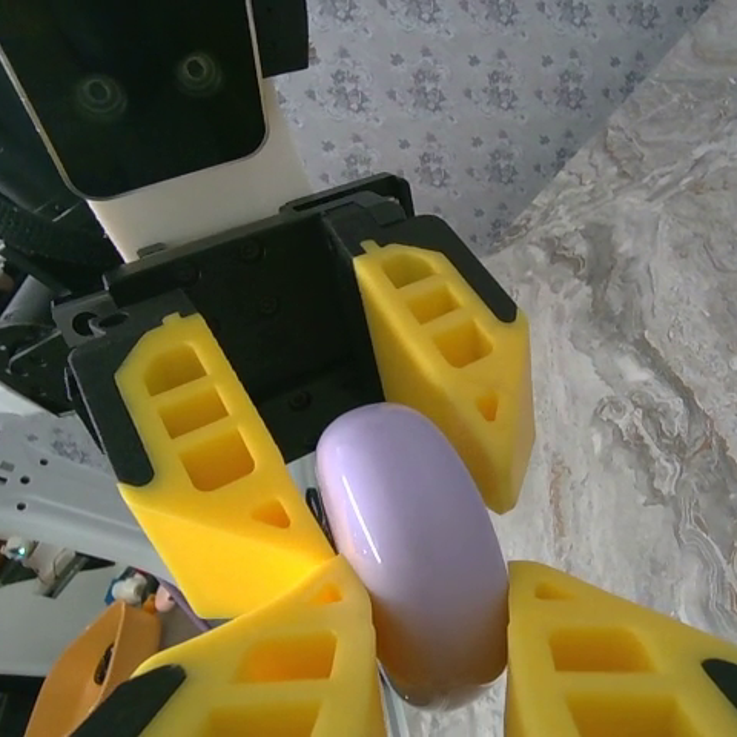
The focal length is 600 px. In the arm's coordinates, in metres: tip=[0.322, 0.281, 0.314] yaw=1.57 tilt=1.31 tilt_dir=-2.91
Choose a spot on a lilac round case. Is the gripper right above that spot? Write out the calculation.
Lilac round case: pixel (407, 513)
Spot straight below the gripper: (442, 595)
Offset right in the picture ≈ 0.011 m (as if seen from straight overhead; perspective puts the point's pixel left of the landing spot)
Offset up in the picture ≈ 0.002 m
Picture right, in the arm's axes = (cos(yaw), sin(yaw)) = (cos(1.57), sin(1.57)) = (0.001, 1.000)
Picture up, in the arm's axes = (-sin(yaw), cos(yaw)) = (-1.000, 0.001)
Move = offset right × picture right + offset up × picture up = 0.011 × (0.001, 1.000) + 0.002 × (-1.000, 0.001) = (-0.002, 0.011) m
New position = tip + move = (0.322, 0.281) + (-0.002, 0.011) = (0.320, 0.292) m
Length of the move = √((-0.002)² + 0.011²) = 0.011 m
Lined up (within 0.02 m)? 0.011 < 0.02, so yes
